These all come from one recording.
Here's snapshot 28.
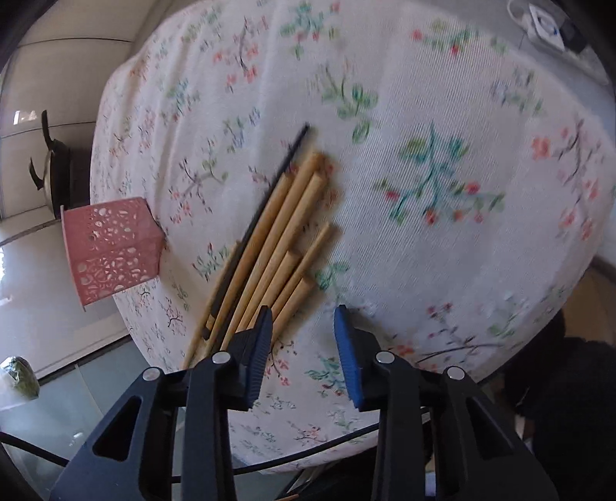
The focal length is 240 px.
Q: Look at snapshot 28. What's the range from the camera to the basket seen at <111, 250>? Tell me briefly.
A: The depth of the basket seen at <111, 250> is 15.3 centimeters.
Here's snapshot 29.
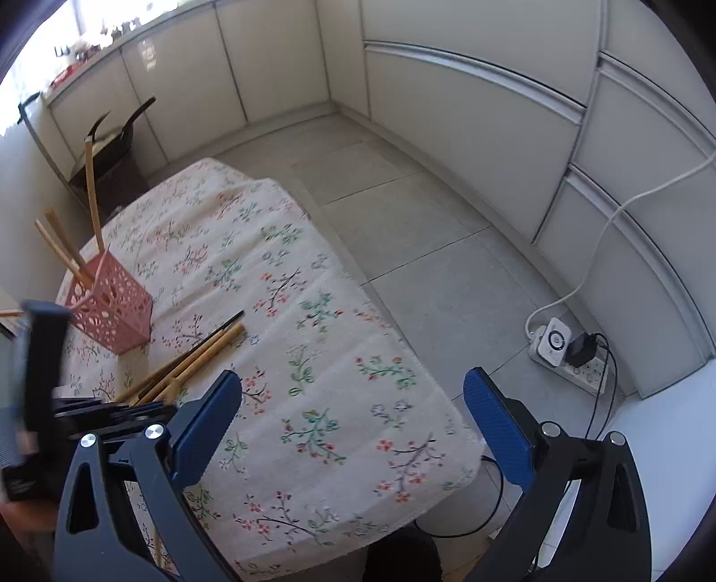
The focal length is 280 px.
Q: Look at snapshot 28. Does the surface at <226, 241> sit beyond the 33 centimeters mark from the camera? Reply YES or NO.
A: NO
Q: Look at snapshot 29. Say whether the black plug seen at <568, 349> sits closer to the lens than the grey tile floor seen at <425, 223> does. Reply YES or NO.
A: YES
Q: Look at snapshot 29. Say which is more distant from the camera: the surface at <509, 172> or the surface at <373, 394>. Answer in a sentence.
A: Comparing how far the surface at <509, 172> and the surface at <373, 394> are from the camera, the farther is the surface at <509, 172>.
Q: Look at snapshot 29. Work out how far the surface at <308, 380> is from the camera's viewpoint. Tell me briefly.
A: The camera depth at the surface at <308, 380> is 22.1 centimeters.
